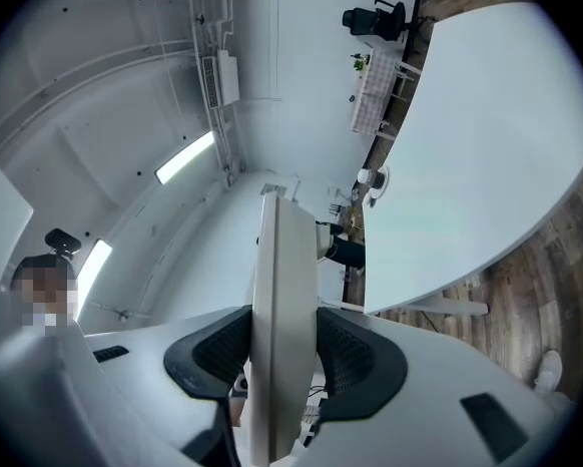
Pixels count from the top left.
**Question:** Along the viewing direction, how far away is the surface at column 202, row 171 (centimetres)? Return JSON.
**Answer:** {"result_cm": 243.8}

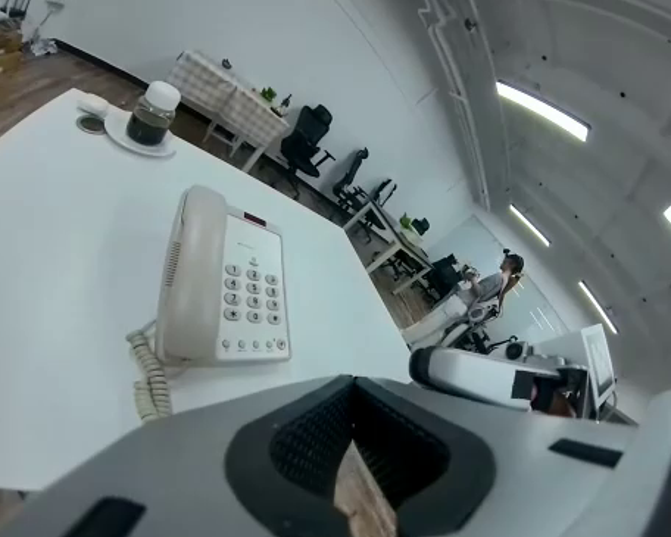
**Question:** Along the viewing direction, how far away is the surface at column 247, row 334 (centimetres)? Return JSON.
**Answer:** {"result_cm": 23.2}

